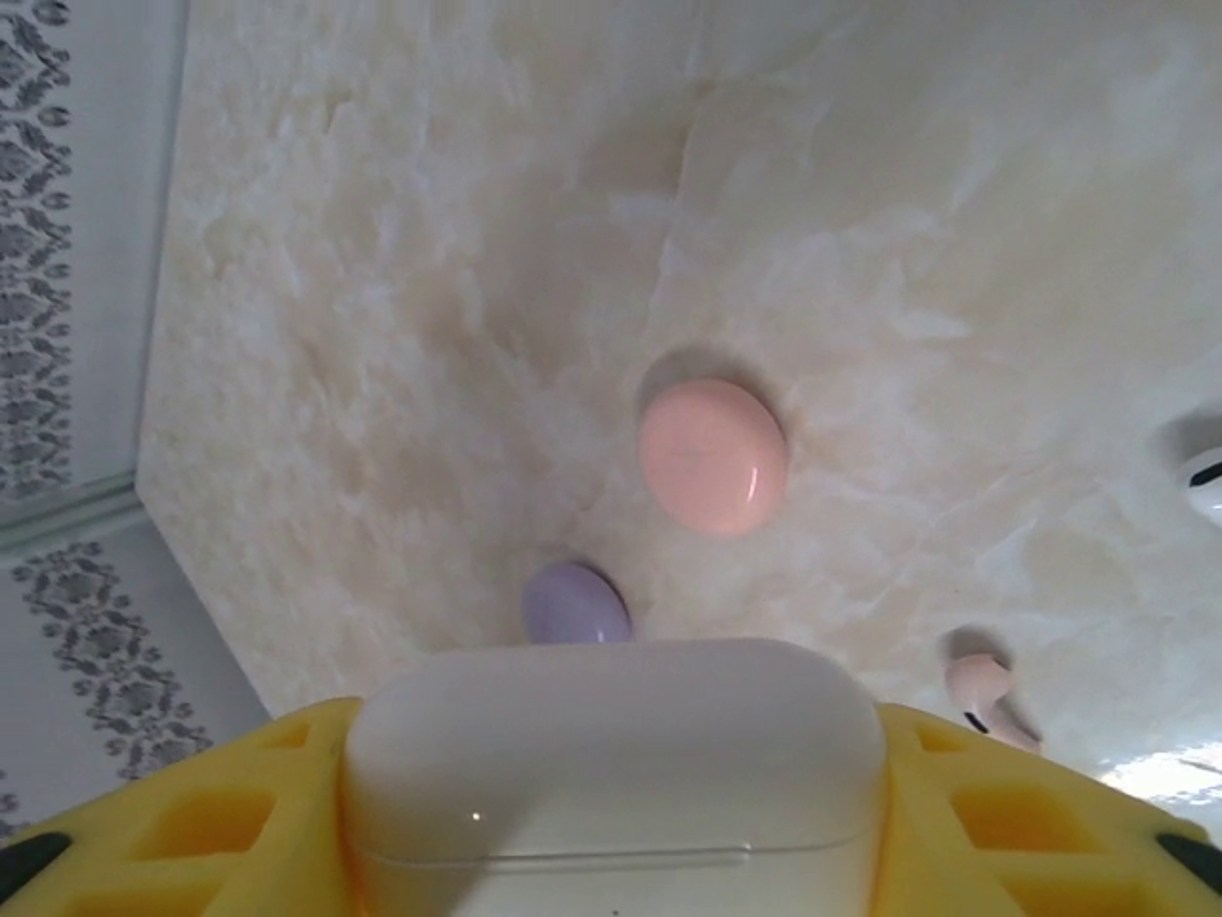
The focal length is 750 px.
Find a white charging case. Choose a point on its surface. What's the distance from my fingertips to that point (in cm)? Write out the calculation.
Where the fingertips would meet: pixel (616, 750), depth ~ 9.3 cm
White charging case: pixel (634, 778), depth ~ 6.5 cm
Ahead = object depth - fingertip depth = 6.5 - 9.3 = -2.8 cm
Right of the fingertips ~ 0.1 cm
Down from the fingertips ~ -0.8 cm
Total distance = sqrt(ahead**2 + right**2 + down**2) = sqrt((-2.8)**2 + 0.1**2 + (-0.8)**2) = 2.9 cm
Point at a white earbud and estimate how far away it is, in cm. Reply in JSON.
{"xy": [978, 679], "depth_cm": 19.8}
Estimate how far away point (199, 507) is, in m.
0.584
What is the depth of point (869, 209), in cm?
18.6
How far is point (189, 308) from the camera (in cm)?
47.0
